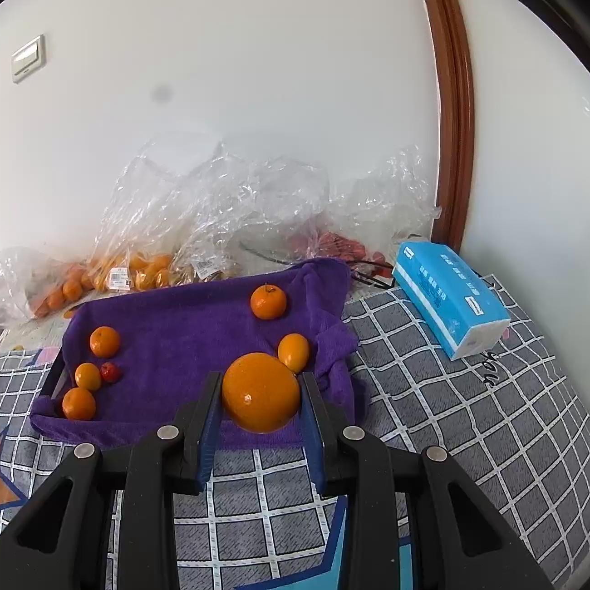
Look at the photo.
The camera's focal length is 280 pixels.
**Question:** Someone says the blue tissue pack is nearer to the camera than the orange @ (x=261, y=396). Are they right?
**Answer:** No

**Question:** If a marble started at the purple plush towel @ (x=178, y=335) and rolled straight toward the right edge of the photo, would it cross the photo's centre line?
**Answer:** Yes

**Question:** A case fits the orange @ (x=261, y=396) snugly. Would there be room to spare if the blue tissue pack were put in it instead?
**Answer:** No

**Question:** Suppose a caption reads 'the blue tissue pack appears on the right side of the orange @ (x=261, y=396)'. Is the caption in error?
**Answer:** No

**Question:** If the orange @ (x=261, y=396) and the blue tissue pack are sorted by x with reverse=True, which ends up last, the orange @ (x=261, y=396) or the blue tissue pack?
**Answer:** The orange

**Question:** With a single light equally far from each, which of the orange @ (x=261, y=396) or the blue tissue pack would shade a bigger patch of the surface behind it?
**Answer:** The blue tissue pack

